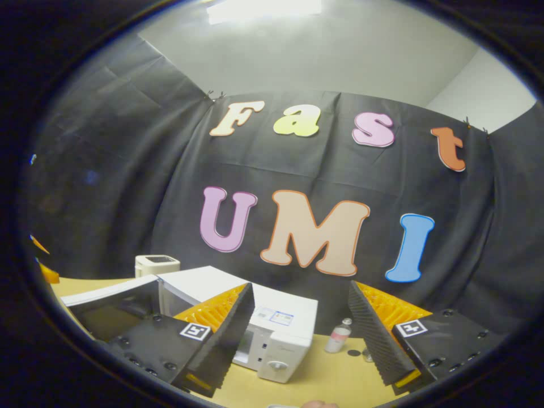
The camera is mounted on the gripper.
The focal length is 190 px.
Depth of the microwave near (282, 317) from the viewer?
0.366 metres
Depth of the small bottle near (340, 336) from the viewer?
0.427 metres
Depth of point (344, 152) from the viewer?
0.686 metres
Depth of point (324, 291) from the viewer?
0.586 metres
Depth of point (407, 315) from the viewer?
0.064 metres
